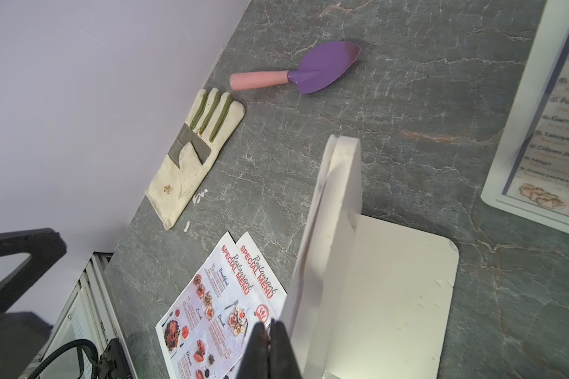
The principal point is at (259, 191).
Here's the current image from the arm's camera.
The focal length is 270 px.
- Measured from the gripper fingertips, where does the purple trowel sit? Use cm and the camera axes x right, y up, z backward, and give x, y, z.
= (8.5, 21.2, -28.5)
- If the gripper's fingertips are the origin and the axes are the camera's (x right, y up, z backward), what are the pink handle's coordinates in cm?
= (-0.1, 20.8, -33.3)
